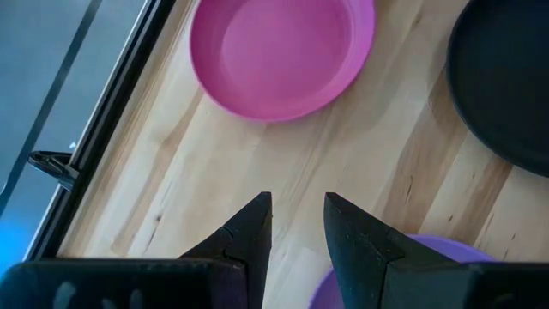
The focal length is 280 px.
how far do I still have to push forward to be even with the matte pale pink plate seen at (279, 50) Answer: 9.0 in
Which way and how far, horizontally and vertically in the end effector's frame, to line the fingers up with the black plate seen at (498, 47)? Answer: 7.5 in to the right and 2.5 in up
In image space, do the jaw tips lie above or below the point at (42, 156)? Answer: Below
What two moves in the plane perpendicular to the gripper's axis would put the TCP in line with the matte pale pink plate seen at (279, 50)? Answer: 0.3 in to the left and 2.4 in up
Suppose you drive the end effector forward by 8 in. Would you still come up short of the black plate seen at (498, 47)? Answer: No
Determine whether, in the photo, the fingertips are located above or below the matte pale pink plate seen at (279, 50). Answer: Below
